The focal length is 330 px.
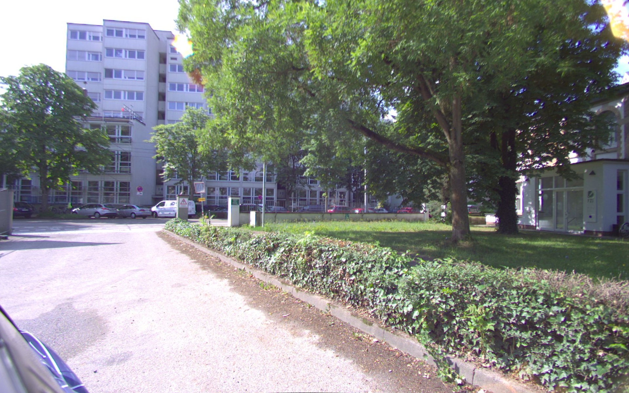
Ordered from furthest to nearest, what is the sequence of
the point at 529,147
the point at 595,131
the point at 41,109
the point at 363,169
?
1. the point at 363,169
2. the point at 41,109
3. the point at 529,147
4. the point at 595,131

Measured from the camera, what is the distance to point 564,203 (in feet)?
69.3

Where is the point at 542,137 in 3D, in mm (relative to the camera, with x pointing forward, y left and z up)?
(13208, -9416, 2287)

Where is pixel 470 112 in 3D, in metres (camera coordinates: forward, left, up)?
(9.87, -4.87, 2.44)

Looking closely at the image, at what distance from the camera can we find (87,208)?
32024mm

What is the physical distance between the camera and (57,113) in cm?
2859

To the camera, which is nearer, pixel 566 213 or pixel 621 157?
pixel 621 157

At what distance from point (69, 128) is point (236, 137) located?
27103 mm

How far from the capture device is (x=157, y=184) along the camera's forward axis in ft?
159

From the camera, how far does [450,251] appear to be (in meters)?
8.17

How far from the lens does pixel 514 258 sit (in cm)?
752

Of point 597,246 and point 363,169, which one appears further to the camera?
point 363,169

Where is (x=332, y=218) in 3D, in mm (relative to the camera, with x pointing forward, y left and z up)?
(23353, -1634, -1617)

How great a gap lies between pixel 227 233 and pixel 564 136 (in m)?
13.1

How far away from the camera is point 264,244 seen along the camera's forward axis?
6826 mm

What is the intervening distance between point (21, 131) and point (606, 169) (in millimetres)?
41309

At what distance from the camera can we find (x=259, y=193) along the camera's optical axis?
51.2 m

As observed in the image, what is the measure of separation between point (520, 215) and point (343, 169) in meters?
15.4

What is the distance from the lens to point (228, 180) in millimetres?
50508

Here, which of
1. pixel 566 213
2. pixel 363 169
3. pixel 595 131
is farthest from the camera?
pixel 363 169

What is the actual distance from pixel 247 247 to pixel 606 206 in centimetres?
1856

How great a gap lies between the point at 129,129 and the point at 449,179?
43.5 m

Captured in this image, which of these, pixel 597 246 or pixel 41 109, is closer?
pixel 597 246
